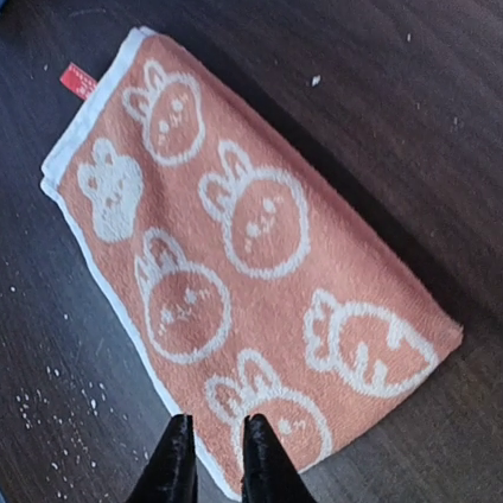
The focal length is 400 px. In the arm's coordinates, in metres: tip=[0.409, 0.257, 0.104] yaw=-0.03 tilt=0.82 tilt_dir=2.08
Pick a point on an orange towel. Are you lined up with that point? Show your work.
Orange towel: at (260, 300)
Where the gripper would land if it went straight down: (306, 386)
Gap right in the image ~ -0.020 m
Gap up in the image ~ 0.038 m
Image right, in the arm's axes = (cos(yaw), sin(yaw)) = (cos(-0.03), sin(-0.03)) = (1.000, -0.030)
Image up, in the arm's axes = (-sin(yaw), cos(yaw)) = (0.030, 1.000)
Move = gap right * image right + gap up * image up = -0.020 * (1.000, -0.030) + 0.038 * (0.030, 1.000) = (-0.019, 0.039) m
Goal = tip + move = (0.409, 0.257) + (-0.019, 0.039) = (0.390, 0.296) m
Distance to move = sqrt((-0.019)**2 + 0.039**2) = 0.043 m
Lined up (within 0.02 m)? 0.043 >= 0.02, so no
